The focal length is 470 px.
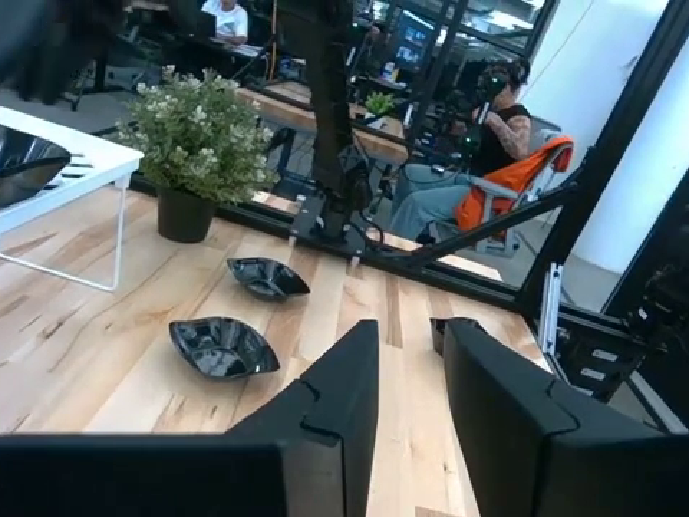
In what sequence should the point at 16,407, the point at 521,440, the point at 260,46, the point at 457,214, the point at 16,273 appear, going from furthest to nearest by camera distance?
the point at 260,46
the point at 457,214
the point at 16,273
the point at 16,407
the point at 521,440

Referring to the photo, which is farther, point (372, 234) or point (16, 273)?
point (372, 234)

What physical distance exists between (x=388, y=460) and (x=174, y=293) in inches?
11.91

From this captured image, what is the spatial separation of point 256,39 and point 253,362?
144.35 inches

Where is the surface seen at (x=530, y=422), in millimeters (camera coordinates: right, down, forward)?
(25, 22, 61)

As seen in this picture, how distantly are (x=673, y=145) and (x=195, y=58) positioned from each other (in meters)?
3.56

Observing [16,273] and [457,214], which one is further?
[457,214]

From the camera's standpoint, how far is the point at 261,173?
61.1 cm

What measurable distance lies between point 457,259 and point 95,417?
26.51 inches

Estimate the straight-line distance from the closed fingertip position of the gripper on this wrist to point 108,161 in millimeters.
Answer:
404

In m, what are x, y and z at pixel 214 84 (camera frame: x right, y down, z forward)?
(-0.160, -0.217, 0.589)

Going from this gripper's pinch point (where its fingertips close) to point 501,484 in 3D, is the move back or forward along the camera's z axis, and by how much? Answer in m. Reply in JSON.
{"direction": "back", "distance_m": 0.037}

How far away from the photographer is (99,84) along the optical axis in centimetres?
390.7

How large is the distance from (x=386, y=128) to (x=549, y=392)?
6.950ft

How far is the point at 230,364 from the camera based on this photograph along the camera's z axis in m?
0.44

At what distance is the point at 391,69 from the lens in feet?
9.68

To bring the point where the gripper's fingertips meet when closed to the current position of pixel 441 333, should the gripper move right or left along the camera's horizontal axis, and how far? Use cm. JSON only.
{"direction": "right", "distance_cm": 10.9}

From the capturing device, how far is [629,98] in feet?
2.09

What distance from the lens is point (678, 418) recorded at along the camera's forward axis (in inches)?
83.50

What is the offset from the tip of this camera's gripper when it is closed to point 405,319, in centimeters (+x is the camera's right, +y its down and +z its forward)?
(7.0, 6.6, 54.3)

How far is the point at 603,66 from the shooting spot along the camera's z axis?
347.7 centimetres

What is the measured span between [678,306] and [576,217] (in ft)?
0.77

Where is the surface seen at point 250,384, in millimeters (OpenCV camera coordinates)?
(-89, 120, 449)

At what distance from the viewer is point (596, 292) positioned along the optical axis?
10.072 feet

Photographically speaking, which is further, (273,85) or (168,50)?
(168,50)

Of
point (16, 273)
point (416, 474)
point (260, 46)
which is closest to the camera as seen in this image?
point (416, 474)

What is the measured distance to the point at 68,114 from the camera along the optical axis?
3334 millimetres
